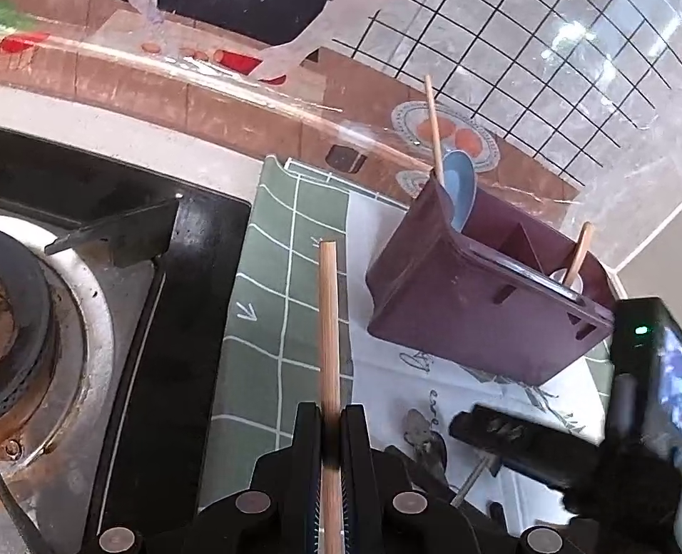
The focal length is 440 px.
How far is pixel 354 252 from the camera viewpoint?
1.174 ft

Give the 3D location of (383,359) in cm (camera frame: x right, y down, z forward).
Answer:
(2.9, 5.6, 29.4)

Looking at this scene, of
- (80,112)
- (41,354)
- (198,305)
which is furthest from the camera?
(80,112)

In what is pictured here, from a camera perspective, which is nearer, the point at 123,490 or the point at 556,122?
the point at 123,490

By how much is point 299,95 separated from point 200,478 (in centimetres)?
30.4

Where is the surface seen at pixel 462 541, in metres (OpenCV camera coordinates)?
(0.021, 0.045, 0.063)

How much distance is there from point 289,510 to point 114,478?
13.6cm

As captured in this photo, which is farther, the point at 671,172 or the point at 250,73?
the point at 671,172

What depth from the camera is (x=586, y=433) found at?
1.136 ft

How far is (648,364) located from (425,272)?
14.2 cm

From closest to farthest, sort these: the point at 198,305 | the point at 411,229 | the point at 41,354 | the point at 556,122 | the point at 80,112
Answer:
1. the point at 41,354
2. the point at 198,305
3. the point at 411,229
4. the point at 80,112
5. the point at 556,122

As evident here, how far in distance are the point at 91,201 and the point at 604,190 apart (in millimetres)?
488

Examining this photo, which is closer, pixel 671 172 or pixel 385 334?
pixel 385 334

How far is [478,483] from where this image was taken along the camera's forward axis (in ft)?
0.863

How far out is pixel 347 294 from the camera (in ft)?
1.053

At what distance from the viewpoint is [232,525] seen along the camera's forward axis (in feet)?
0.220

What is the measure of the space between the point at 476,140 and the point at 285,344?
265 millimetres

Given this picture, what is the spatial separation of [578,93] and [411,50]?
6.47 inches

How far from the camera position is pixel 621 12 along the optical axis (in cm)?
27.4

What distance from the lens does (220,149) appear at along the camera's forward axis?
0.367 metres

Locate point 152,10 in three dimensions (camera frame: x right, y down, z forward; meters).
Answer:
(-0.151, -0.221, 0.287)

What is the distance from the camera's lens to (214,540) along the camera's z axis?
0.063 metres

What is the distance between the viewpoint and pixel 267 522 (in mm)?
70
